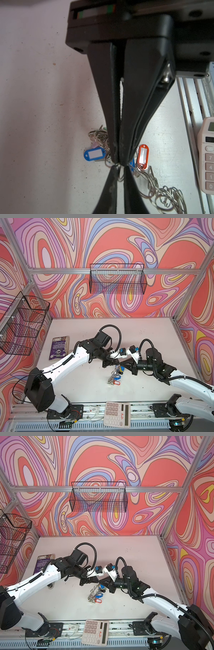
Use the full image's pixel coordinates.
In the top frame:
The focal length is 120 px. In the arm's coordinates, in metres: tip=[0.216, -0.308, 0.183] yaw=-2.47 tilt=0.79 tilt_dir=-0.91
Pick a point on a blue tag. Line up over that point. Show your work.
Blue tag: at (94, 153)
Spot straight below the gripper: (118, 157)
Error right in the image: about -0.053 m
Error up in the image: about 0.009 m
Image right, in the arm's axes = (cos(yaw), sin(yaw)) = (cos(-2.47), sin(-2.47)) = (-0.783, -0.622)
Image up, in the arm's axes = (-sin(yaw), cos(yaw)) = (0.622, -0.783)
Move = error right * image right + error up * image up = -0.053 * (-0.783, -0.622) + 0.009 * (0.622, -0.783) = (0.047, 0.026) m
New position = tip + move = (0.216, -0.308) + (0.047, 0.026) = (0.263, -0.282) m
Length of the move = sqrt(0.047^2 + 0.026^2) = 0.054 m
Already lined up (within 0.02 m)? 0.054 >= 0.02, so no
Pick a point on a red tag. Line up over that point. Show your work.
Red tag: at (142, 157)
Spot straight below the gripper: (118, 157)
Error right in the image: about 0.051 m
Error up in the image: about 0.000 m
Image right, in the arm's axes = (cos(yaw), sin(yaw)) = (cos(-2.47), sin(-2.47)) = (-0.783, -0.622)
Image up, in the arm's axes = (-sin(yaw), cos(yaw)) = (0.622, -0.783)
Move = error right * image right + error up * image up = 0.051 * (-0.783, -0.622) + 0.000 * (0.622, -0.783) = (-0.040, -0.032) m
New position = tip + move = (0.216, -0.308) + (-0.040, -0.032) = (0.176, -0.340) m
Length of the move = sqrt((-0.040)^2 + (-0.032)^2) = 0.051 m
Already lined up (within 0.02 m)? 0.051 >= 0.02, so no
